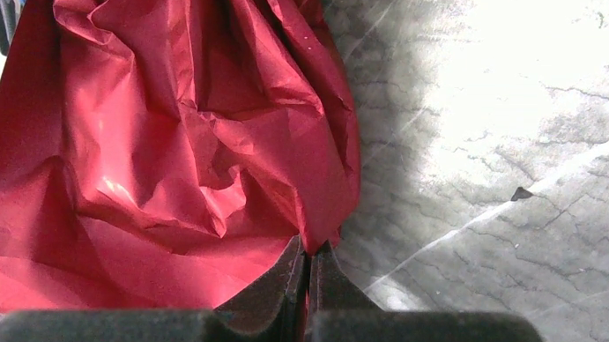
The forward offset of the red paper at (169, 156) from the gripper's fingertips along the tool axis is 2.9 centimetres.
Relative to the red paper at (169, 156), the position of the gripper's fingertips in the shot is lower.
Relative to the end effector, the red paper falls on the left.
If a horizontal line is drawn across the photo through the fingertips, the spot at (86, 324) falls below it.
